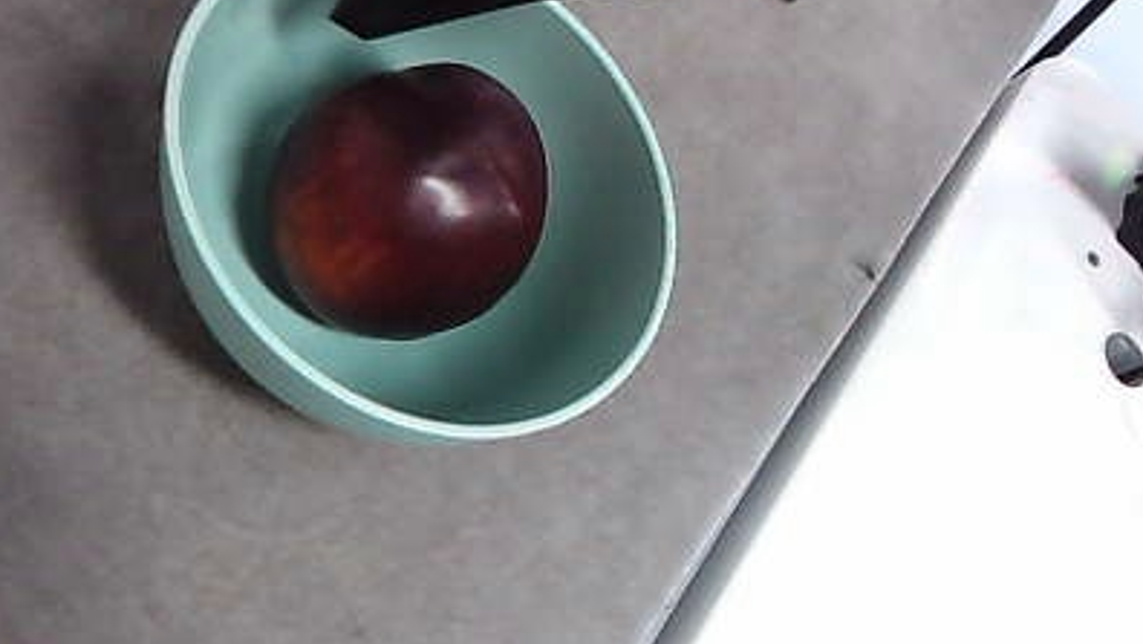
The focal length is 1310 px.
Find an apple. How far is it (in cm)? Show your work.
Position in the image: (411, 177)
Edges: (272, 200), (546, 200)
Size in pixels = 546 - 272 = 274 px
Actual size: about 6.1 cm
Distance = focal length * actual size / size in pixels = 1310 * 6.1 / 274 = 29.2 cm
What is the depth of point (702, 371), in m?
0.37
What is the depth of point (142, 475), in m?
0.29
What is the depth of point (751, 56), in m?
0.42
